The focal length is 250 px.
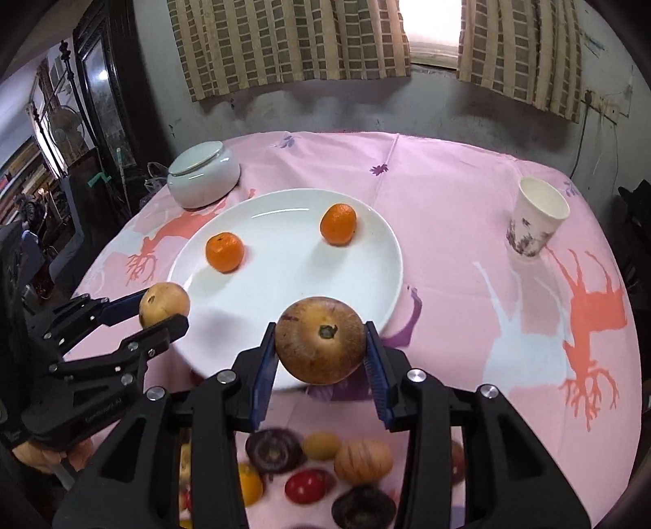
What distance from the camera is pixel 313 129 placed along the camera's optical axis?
3.023 feet

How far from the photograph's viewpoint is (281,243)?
11.81 inches

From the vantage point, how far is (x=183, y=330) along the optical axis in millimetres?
152

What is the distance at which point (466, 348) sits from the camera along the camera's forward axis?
0.190 m

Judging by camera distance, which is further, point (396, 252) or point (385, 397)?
point (396, 252)

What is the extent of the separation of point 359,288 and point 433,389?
0.570 ft

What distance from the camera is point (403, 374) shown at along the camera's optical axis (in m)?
0.079

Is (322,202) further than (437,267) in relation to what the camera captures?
Yes

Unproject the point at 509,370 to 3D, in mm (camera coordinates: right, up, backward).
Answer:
(168, -95, -164)

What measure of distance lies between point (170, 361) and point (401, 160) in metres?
0.434

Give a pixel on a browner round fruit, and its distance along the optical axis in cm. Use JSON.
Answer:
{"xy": [321, 339], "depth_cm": 10.0}

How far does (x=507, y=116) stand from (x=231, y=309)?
100.7cm

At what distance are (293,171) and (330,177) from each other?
64 mm

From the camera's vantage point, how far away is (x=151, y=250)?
342 millimetres

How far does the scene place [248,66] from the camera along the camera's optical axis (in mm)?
720

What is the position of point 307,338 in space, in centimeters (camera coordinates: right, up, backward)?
(-0.6, -3.0, -10.0)

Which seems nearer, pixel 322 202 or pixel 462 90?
pixel 322 202

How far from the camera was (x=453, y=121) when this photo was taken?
703 millimetres
